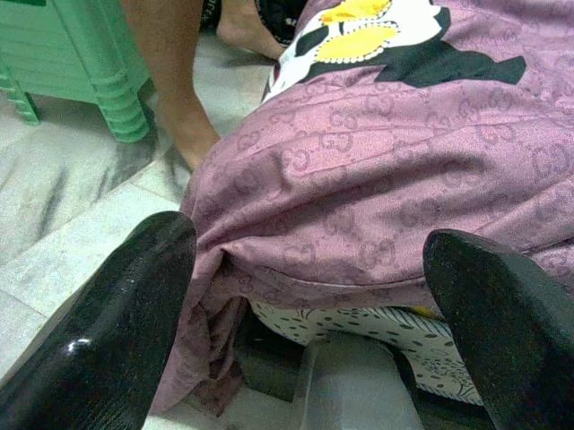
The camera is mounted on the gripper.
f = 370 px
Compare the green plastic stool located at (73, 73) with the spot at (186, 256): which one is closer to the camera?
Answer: The spot at (186, 256)
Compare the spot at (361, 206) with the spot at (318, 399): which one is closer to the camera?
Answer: The spot at (361, 206)
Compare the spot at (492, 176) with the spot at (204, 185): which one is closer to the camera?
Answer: The spot at (492, 176)
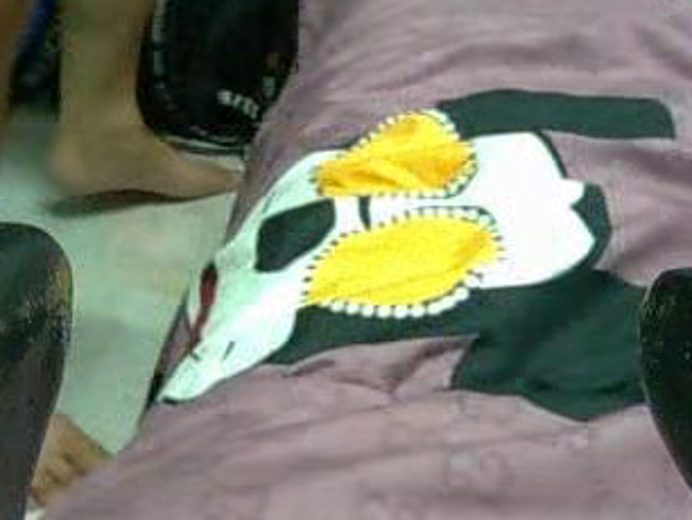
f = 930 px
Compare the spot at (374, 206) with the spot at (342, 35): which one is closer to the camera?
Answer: The spot at (374, 206)
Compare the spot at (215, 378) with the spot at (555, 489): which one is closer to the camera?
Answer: The spot at (555, 489)
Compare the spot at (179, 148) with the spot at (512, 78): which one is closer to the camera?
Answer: The spot at (512, 78)
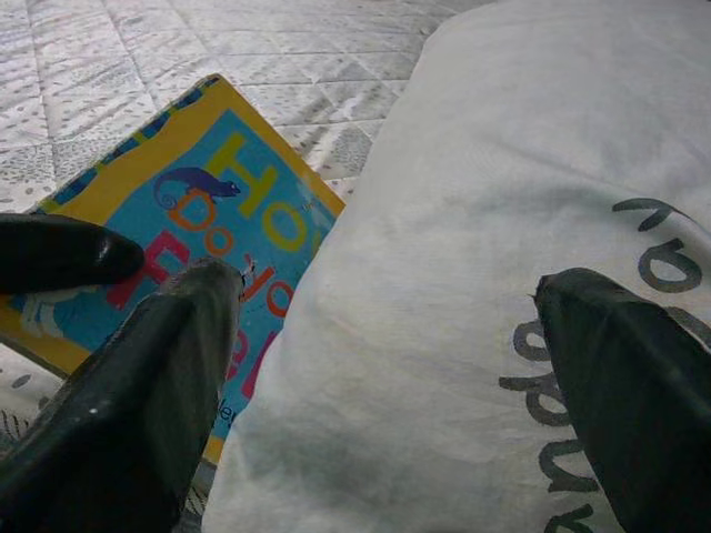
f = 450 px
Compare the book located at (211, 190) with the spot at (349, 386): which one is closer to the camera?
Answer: The spot at (349, 386)
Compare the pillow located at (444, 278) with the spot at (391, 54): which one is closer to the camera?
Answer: The pillow located at (444, 278)
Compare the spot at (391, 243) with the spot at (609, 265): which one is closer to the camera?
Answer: The spot at (609, 265)
